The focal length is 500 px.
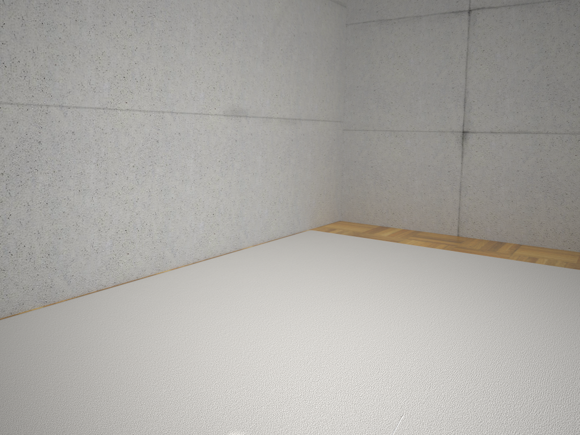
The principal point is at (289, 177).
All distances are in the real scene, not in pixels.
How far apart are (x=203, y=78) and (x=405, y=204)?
2755 millimetres

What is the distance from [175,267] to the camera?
3844 millimetres

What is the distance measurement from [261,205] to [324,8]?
230cm

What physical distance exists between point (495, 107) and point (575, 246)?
1501 millimetres

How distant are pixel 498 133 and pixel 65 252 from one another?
403 centimetres

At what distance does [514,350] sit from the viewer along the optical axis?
2487 millimetres

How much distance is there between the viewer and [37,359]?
229 cm

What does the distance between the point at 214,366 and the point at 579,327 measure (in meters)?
2.04

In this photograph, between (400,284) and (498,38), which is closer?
(400,284)

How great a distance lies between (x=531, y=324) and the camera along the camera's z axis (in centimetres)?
284

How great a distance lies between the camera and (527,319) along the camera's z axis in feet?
9.59

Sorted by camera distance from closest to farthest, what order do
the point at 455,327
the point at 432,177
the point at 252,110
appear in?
1. the point at 455,327
2. the point at 252,110
3. the point at 432,177

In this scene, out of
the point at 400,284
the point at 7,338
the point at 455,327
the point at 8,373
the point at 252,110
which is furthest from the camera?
the point at 252,110

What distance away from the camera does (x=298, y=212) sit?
17.2ft

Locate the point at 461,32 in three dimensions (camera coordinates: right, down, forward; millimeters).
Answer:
(1751, -1476, 5100)

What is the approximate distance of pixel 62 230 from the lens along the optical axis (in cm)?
304

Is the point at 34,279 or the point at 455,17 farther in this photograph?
the point at 455,17

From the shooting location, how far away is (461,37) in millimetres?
5103

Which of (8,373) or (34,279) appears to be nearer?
(8,373)

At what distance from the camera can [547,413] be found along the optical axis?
193 cm

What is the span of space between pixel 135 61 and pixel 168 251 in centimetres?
140

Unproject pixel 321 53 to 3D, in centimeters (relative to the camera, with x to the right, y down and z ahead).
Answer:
(34, -134, 542)

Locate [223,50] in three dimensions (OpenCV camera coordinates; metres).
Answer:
(-0.55, -1.05, 4.13)
